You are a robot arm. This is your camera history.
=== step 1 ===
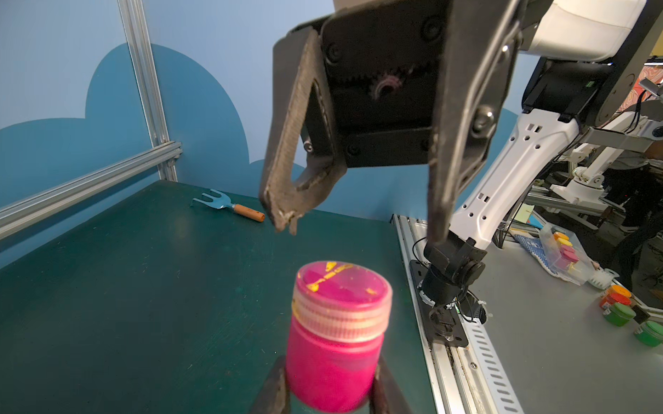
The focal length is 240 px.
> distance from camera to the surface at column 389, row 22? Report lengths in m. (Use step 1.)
0.10 metres.
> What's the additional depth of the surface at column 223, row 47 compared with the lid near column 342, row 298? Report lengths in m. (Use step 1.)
0.49 metres.
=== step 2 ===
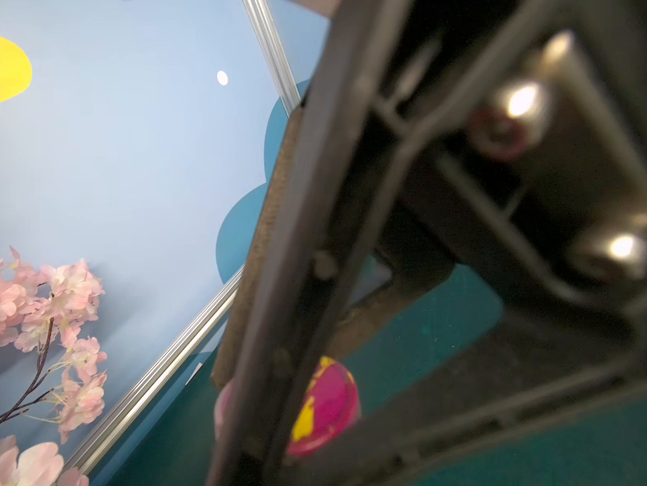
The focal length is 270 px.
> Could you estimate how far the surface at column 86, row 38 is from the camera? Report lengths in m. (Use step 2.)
0.37 metres.
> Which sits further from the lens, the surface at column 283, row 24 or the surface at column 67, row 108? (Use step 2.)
The surface at column 283, row 24.
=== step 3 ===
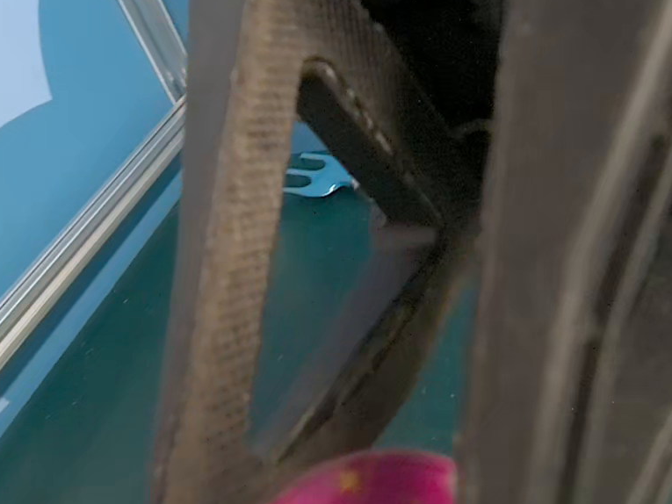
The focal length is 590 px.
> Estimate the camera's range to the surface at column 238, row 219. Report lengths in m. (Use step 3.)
0.07 metres.
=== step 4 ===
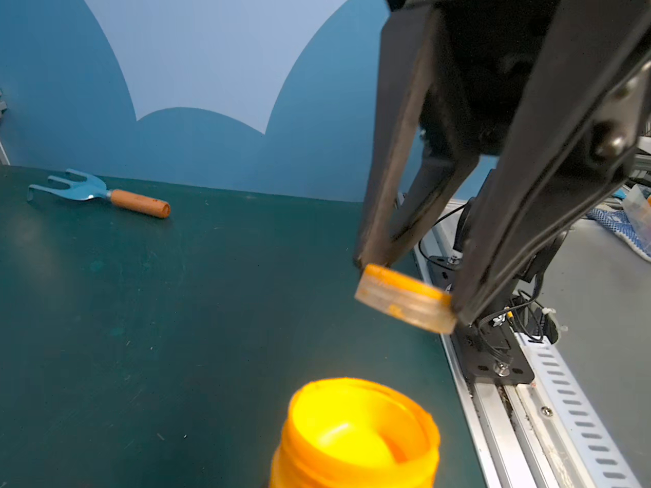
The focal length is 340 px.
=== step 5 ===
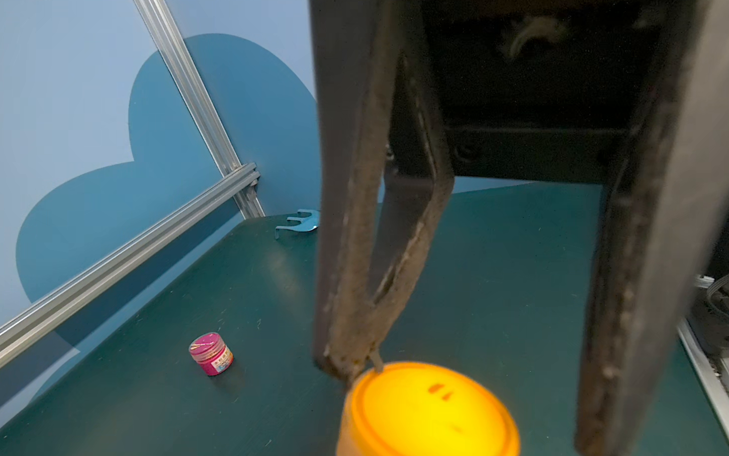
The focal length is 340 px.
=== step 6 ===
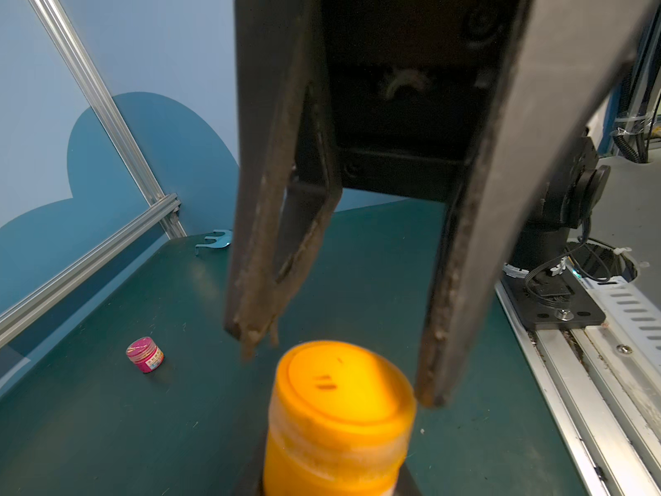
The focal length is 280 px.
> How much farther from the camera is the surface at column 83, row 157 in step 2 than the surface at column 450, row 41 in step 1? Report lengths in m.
0.29 metres.
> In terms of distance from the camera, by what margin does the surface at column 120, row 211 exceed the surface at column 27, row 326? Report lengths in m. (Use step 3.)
0.09 metres.
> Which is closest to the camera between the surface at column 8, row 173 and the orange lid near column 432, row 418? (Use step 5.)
The orange lid near column 432, row 418.
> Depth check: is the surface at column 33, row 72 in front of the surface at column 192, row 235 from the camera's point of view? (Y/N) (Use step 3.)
N.
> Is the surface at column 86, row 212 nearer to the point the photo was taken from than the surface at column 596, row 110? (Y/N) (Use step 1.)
N.
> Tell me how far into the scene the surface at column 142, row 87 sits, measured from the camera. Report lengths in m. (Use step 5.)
0.63 metres.
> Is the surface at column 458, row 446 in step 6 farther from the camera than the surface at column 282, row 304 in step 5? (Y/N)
N.
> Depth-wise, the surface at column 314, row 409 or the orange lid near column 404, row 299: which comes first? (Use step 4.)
The surface at column 314, row 409.
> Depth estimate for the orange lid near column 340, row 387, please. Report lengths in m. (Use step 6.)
0.06 metres.
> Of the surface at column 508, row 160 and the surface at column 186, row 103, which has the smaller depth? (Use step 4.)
The surface at column 508, row 160.
